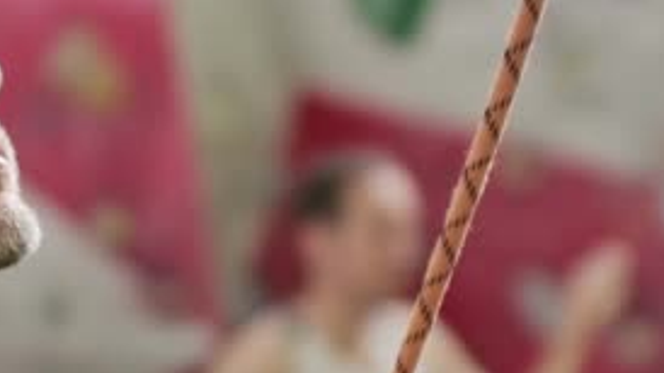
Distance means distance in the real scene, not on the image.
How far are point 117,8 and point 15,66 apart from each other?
136 millimetres

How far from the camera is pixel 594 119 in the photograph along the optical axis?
235 cm

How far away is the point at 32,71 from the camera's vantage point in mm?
2045

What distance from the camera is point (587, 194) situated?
2.34 metres

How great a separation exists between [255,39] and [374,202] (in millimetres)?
244

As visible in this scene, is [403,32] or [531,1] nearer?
[531,1]

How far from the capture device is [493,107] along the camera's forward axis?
80cm

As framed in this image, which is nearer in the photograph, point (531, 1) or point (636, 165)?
point (531, 1)

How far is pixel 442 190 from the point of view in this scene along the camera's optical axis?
7.57ft

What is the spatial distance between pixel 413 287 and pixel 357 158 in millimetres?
179

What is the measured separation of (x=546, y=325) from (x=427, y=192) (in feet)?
0.71

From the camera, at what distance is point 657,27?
235 cm

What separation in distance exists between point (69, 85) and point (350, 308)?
0.41 metres

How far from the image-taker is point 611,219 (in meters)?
2.34

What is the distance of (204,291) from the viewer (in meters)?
2.15

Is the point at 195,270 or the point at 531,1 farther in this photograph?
the point at 195,270

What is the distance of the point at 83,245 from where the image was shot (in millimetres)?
2062

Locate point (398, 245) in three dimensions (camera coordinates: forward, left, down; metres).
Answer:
(2.20, -0.08, 0.07)

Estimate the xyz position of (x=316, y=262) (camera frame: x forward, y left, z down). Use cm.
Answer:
(220, 2, 9)

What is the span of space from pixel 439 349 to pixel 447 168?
23 centimetres

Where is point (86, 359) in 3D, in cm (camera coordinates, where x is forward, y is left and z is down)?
(208, 27, 19)
